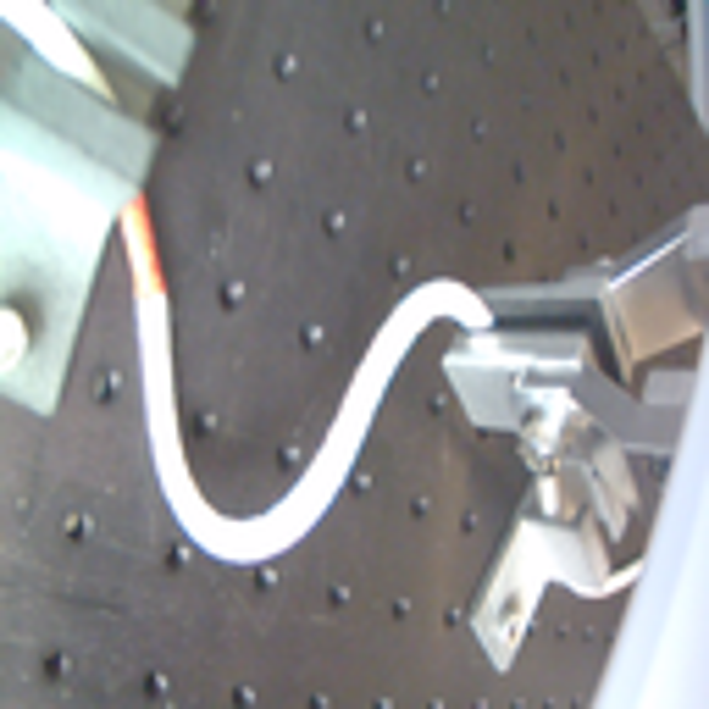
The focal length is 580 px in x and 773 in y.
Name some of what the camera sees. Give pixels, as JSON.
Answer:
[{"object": "red band", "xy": [141, 257]}, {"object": "cable", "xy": [290, 517]}]

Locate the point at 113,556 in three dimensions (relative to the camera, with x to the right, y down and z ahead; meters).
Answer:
(-0.052, 0.034, 0.120)

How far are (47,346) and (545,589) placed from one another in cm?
19.1

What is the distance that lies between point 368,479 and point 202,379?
5.4 cm

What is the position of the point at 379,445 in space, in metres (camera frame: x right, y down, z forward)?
(0.009, 0.020, 0.165)

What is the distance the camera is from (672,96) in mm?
309

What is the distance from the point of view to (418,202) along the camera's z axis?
6.90 inches

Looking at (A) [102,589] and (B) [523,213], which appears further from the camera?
(B) [523,213]

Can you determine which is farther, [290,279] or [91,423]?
[290,279]

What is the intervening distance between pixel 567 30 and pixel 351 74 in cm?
13.1

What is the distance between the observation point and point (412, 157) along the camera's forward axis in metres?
0.174

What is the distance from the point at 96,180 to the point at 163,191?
0.030 m

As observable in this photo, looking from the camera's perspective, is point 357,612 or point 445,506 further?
point 445,506

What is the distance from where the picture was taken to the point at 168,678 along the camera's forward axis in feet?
0.414

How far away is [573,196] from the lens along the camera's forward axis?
23.0 centimetres

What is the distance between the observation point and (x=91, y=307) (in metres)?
0.118

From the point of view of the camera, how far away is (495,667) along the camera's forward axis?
19.8cm

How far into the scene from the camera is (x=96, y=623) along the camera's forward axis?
11.7cm
